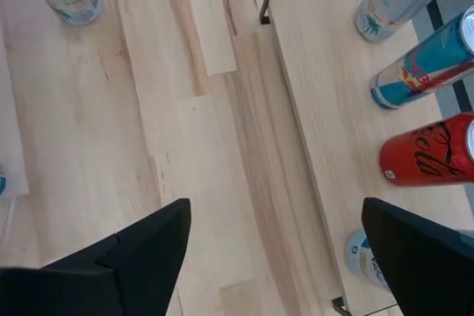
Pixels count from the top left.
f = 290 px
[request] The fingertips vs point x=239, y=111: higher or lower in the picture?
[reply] lower
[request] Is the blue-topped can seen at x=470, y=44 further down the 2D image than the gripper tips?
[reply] no
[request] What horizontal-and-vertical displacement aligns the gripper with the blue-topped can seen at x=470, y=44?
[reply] 172 millimetres to the right; 63 millimetres up
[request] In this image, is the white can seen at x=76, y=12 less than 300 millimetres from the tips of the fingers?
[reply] no
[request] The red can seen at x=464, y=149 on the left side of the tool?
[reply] no
